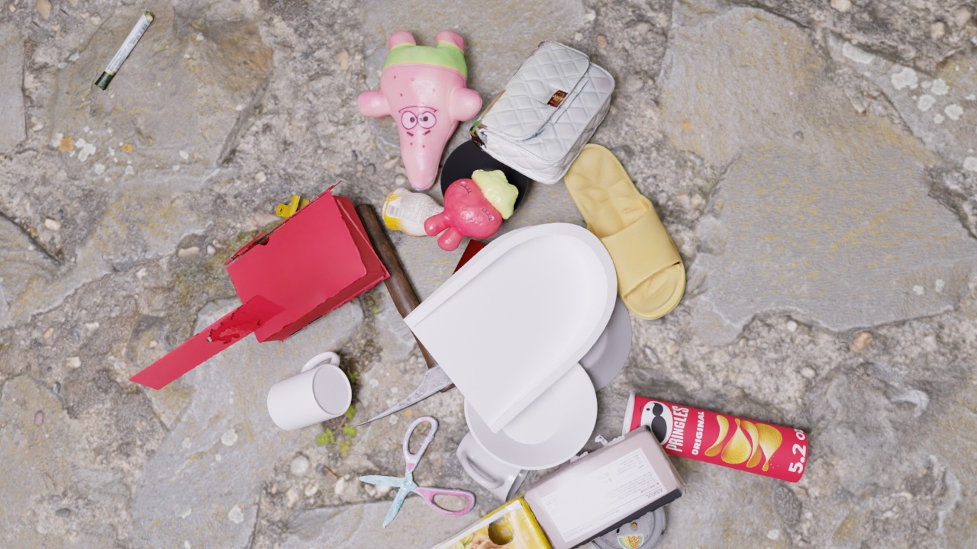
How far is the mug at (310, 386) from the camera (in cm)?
98.5
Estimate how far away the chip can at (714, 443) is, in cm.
90.8
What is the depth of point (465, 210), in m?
0.923
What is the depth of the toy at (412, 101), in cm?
100.9
